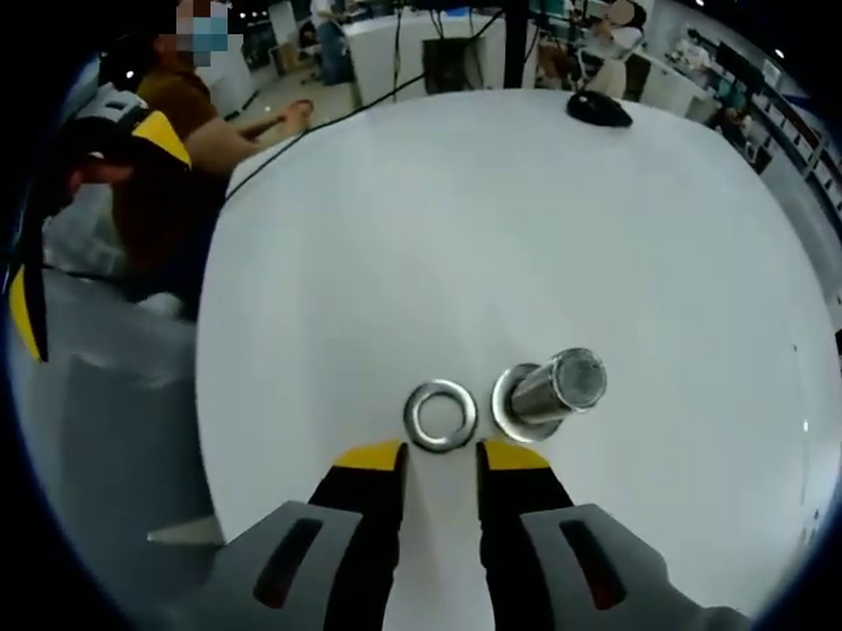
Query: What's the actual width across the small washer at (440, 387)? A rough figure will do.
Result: 0.04 m
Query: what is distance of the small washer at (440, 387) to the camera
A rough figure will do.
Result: 0.14 m
